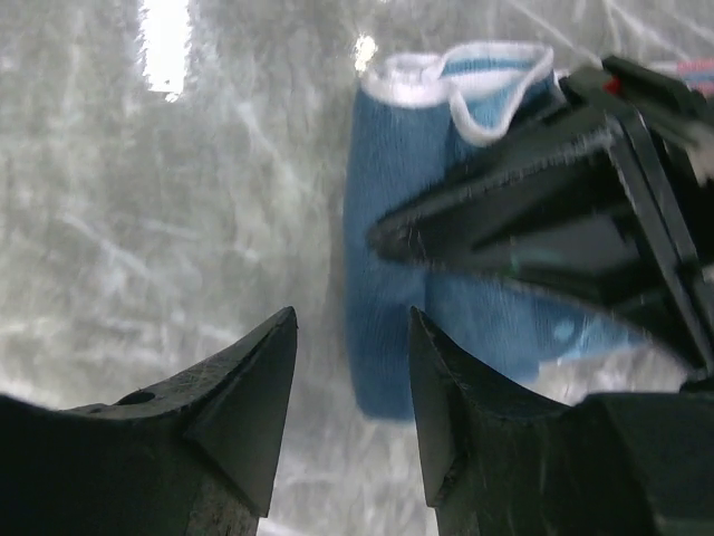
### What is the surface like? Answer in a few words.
Shiny, scuffed grey surface

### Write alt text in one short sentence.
Black robot grippers reach around a folded blue cloth with white edging on a shiny grey surface.

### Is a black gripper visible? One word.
Yes

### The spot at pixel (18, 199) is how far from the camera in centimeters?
15.2 centimeters.

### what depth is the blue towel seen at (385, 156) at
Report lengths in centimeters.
14.9 centimeters.

